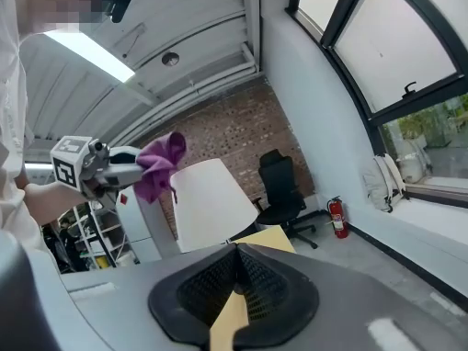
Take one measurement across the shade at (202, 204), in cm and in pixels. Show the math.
Actual span ≈ 16.3 cm
Opposite edges: (174, 214), (242, 192)
Span in the image = √((242 − 174)² + (214 − 192)²) = 71 px
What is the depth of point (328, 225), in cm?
157.7
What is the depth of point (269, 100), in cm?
210.2
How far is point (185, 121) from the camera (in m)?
2.29
